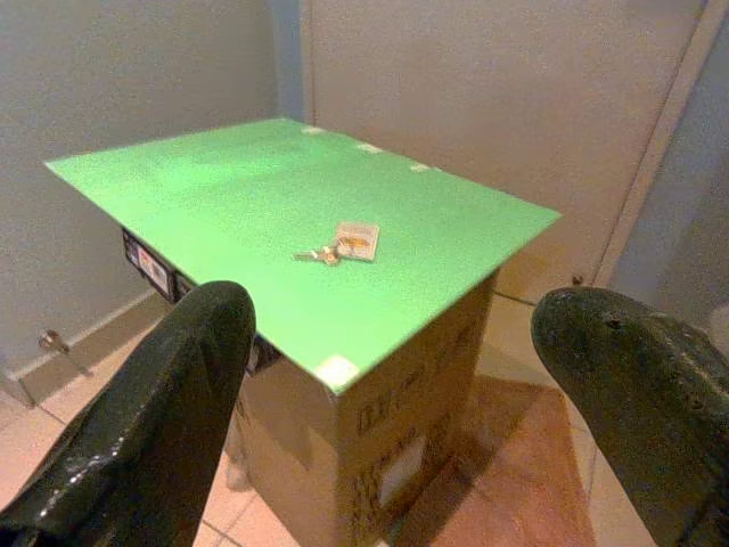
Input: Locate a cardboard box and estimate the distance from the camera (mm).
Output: 387,433, 585 millimetres
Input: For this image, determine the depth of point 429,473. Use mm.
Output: 821
